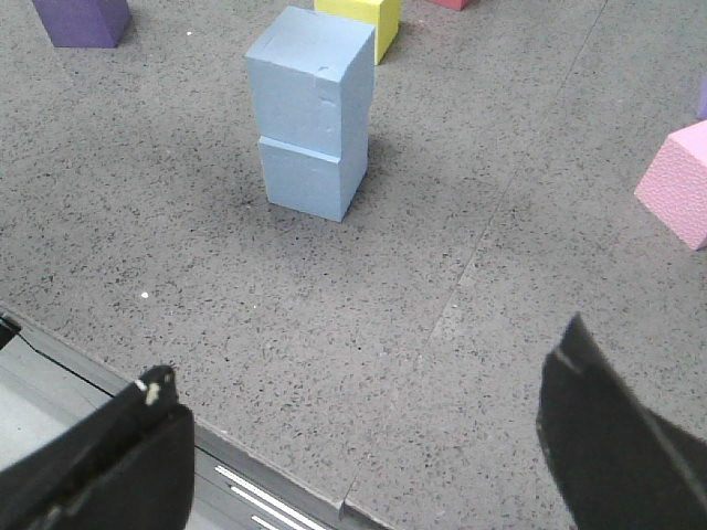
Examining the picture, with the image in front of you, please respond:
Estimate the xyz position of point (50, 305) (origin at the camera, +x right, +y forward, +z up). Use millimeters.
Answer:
(-195, 356, -35)

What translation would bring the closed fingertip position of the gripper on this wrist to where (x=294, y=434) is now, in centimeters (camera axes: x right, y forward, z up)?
(-3.4, 18.9, -7.0)

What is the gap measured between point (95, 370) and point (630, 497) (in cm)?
33.8

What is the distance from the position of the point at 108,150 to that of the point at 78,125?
0.045m

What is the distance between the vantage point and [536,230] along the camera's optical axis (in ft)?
1.290

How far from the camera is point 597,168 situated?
16.93 inches

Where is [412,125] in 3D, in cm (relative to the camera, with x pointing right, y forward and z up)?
(5.3, 46.1, 10.7)

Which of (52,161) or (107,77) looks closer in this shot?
(52,161)

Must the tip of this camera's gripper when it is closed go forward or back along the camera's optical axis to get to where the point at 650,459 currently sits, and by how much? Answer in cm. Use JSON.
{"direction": "back", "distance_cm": 4.0}

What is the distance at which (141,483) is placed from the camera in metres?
0.095

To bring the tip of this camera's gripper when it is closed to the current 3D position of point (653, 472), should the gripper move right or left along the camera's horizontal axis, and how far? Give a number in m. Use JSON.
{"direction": "right", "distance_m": 0.039}

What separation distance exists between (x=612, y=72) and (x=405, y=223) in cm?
27.0

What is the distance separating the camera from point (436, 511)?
0.928 ft

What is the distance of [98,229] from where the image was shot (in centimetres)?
39.4

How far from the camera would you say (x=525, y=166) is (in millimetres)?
432

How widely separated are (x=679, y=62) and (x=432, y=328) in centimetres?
38.2

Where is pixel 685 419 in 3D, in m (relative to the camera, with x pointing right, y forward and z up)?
(0.190, 0.311, -0.095)

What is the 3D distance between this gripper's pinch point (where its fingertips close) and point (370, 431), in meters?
0.203

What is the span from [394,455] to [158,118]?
337 mm

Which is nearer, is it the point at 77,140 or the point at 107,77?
the point at 77,140

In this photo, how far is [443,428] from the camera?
0.308 meters

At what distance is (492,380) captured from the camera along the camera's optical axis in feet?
1.067

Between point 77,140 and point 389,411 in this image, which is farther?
point 77,140

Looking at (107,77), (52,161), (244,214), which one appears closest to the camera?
(244,214)

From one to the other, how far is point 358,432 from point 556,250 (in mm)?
189

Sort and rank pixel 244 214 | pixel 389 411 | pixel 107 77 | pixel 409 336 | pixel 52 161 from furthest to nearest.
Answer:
1. pixel 107 77
2. pixel 52 161
3. pixel 244 214
4. pixel 409 336
5. pixel 389 411

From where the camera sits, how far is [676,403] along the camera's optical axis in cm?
31.7
